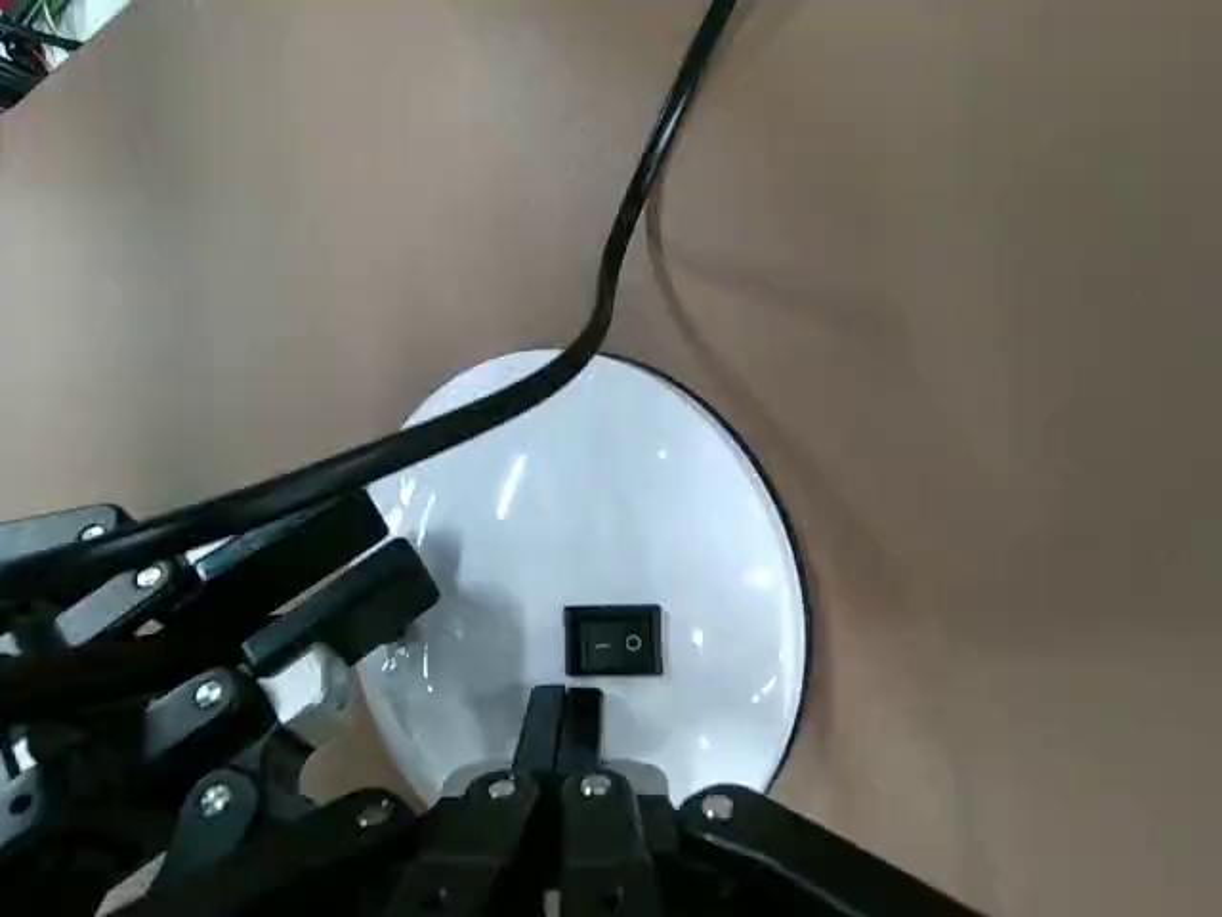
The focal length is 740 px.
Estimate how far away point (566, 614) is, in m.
0.184
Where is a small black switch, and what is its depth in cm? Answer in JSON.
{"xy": [608, 639], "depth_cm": 17.8}
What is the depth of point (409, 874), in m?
0.083
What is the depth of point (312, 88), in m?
0.253
